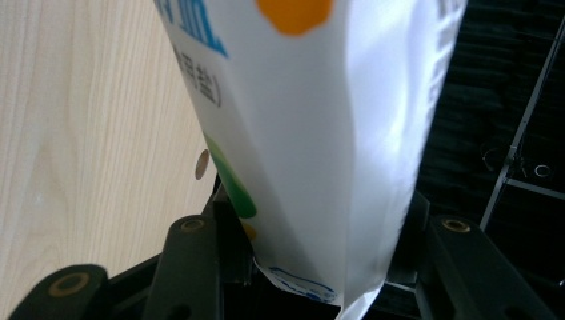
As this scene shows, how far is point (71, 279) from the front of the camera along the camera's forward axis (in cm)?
5.8

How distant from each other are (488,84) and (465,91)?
141 mm

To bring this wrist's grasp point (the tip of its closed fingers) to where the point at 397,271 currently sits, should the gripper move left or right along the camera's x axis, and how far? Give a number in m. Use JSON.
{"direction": "right", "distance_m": 0.023}

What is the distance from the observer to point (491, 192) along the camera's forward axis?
199.0cm

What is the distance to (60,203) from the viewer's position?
0.195 meters

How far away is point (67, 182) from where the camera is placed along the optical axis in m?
0.196

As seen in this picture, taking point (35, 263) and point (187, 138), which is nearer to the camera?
point (35, 263)

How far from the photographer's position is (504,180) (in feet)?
6.456

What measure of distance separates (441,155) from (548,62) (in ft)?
2.736

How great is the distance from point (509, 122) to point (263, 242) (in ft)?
7.795

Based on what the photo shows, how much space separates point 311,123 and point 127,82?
228 millimetres

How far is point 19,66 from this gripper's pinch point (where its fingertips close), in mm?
157

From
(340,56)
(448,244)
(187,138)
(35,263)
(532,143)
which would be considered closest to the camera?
(340,56)

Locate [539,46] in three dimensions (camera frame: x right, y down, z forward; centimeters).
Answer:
(160.3, -70.9, 179.8)

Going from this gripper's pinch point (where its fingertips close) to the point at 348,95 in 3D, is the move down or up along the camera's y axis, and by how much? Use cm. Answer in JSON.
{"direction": "up", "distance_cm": 1.6}

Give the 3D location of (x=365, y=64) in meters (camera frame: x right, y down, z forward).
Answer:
(0.012, -0.014, 0.043)

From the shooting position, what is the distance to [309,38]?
4.0 centimetres

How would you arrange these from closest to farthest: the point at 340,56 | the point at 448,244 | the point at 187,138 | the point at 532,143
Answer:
the point at 340,56, the point at 448,244, the point at 187,138, the point at 532,143

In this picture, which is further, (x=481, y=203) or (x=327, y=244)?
(x=481, y=203)

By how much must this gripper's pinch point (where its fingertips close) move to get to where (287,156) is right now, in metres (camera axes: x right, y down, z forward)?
(-0.008, -0.007, -0.058)

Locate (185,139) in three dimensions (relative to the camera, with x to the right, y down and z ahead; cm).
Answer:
(-12.1, -2.6, 36.5)

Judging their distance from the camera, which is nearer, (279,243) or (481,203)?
(279,243)

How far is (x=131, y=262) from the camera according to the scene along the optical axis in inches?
12.28

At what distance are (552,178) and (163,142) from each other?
252.4 centimetres

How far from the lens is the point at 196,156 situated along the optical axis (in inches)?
16.30

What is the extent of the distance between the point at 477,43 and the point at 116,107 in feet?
7.328

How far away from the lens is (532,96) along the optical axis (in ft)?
6.074
